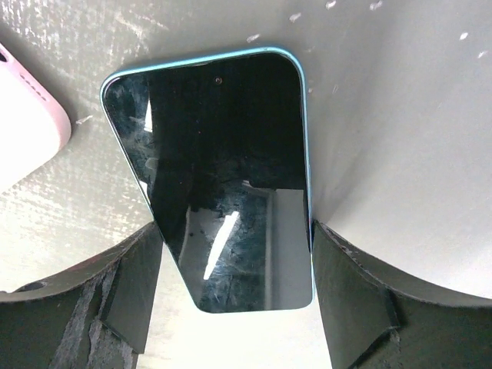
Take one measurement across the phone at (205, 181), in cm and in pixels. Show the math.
True size ≈ 7.0 cm
Edges: (141, 185), (309, 176)
Size in pixels = √((309 − 141)² + (185 − 176)²) = 168 px
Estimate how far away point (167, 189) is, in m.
0.126
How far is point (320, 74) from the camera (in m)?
0.105
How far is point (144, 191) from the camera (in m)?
0.127
